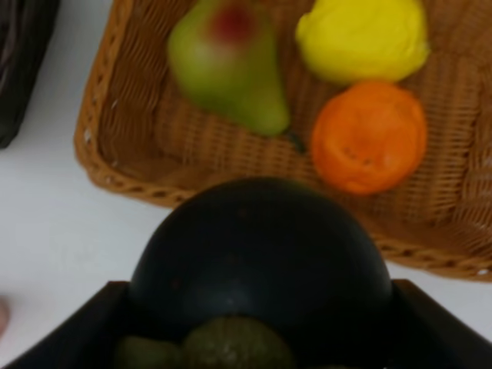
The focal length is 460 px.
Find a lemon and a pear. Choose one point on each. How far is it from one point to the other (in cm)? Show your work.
Lemon: pixel (352, 41), depth: about 29.2 cm
Pear: pixel (221, 45), depth: about 28.0 cm
Offset in the image plane: about 8.2 cm
Depth offset = 29.2 - 28.0 = 1.2 cm
Straight-line distance = sqrt(offset in the image plane^2 + depth offset^2) = sqrt(8.2^2 + 1.2^2) = 8.3 cm
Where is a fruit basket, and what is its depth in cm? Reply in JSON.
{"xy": [26, 21], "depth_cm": 28.2}
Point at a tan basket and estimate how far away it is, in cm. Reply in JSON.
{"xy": [147, 146], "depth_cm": 33.1}
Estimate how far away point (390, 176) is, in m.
0.289
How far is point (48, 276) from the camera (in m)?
0.343
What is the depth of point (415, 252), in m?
0.279
